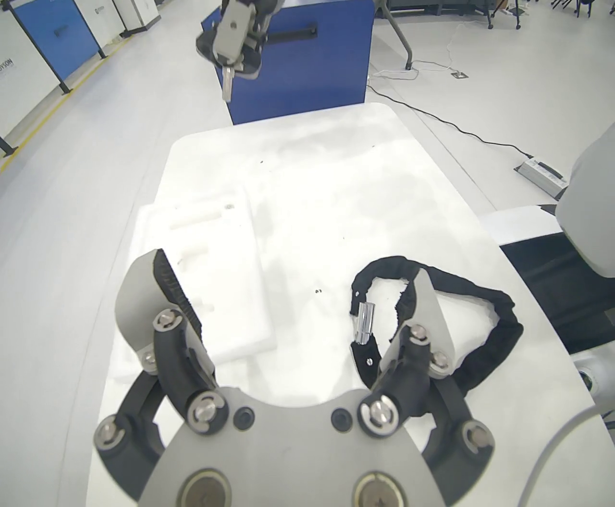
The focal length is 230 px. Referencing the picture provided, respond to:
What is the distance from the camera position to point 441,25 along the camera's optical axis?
2680 millimetres

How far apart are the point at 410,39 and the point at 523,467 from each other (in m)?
3.71

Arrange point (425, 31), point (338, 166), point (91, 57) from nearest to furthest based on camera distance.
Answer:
point (338, 166), point (425, 31), point (91, 57)

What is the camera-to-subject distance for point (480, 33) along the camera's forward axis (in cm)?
248.3

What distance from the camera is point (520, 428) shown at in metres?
0.22

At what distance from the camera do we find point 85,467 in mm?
714

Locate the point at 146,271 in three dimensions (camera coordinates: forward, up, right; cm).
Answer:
(9.4, -0.6, -6.1)

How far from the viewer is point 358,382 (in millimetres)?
265

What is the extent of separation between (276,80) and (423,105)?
1663mm

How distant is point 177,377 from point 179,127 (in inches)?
90.71

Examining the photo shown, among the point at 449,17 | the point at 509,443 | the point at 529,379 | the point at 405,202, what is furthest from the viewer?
the point at 449,17

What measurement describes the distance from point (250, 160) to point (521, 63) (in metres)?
3.29

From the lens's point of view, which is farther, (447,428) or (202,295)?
(202,295)

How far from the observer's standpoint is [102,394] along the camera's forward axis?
0.84m

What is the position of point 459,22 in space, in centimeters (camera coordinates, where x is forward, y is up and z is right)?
(274.9, 317.1, 222.9)

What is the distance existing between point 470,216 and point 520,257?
0.45 metres

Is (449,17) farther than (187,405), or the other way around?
(449,17)

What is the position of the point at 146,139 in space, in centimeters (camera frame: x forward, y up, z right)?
(181.8, 96.2, -120.9)

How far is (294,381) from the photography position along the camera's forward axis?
27.4cm

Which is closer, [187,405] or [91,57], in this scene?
[187,405]

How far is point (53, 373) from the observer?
902 millimetres

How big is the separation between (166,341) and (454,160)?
1.74 metres

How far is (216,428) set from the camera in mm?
56
